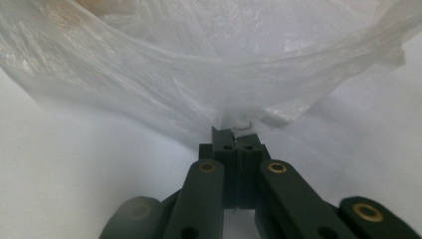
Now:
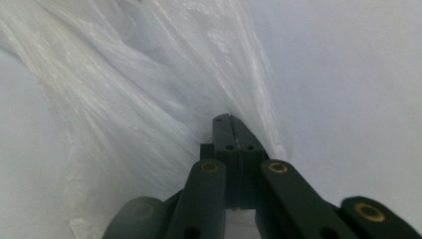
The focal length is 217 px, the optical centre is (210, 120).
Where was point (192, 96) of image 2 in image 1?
[243, 105]
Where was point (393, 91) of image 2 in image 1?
out of view
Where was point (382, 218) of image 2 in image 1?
on the gripper
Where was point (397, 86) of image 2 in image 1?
out of view
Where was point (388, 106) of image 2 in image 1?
out of view
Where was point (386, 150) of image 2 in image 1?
out of view
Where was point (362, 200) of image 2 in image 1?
on the gripper
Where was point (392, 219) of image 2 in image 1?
on the gripper
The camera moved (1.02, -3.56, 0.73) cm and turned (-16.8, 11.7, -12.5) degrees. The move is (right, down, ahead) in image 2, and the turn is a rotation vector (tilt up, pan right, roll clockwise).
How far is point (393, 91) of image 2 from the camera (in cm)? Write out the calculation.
In image 1: out of view, so can't triangulate
Depth by eye: about 14.3 cm
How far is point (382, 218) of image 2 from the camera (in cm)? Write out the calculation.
In image 1: it moves with the camera, so can't triangulate
Depth by eye: about 5.3 cm
